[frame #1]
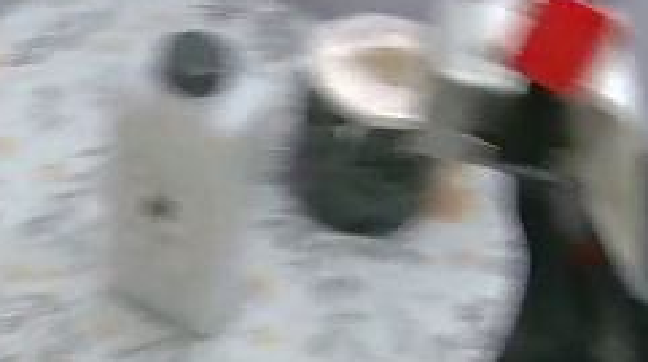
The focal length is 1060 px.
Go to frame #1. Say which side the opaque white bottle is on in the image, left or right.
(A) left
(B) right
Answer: A
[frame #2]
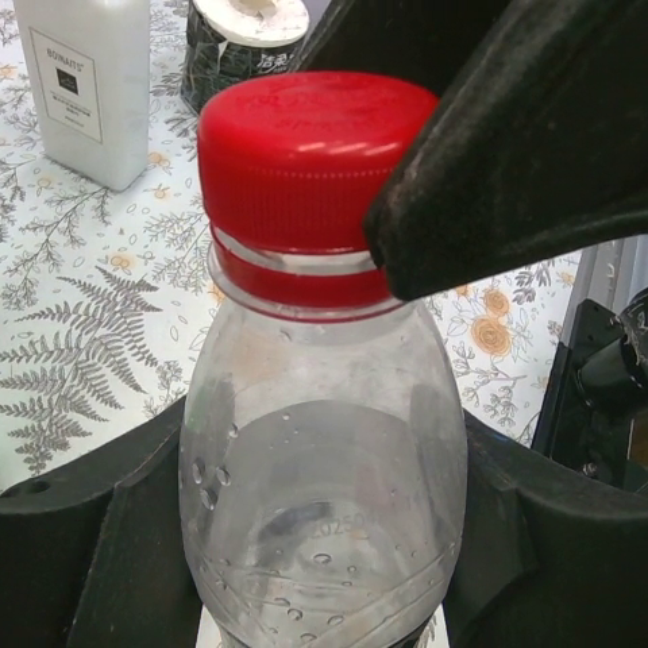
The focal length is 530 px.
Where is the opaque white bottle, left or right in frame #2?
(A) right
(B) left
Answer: B
